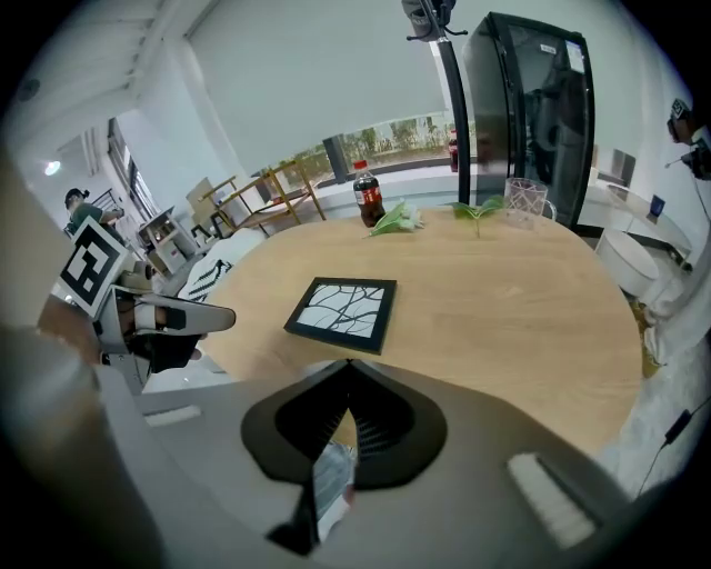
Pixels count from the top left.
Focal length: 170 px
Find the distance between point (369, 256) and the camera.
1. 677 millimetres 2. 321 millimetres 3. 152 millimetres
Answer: 2
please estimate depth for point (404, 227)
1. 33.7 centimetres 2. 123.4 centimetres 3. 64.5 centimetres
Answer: 1
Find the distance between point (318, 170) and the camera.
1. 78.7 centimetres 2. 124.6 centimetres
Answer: 2
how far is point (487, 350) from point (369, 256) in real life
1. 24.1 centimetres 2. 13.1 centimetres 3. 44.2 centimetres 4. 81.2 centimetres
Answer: 1
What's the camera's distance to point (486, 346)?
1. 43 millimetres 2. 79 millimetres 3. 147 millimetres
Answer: 3
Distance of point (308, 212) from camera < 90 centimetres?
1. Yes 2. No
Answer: 2
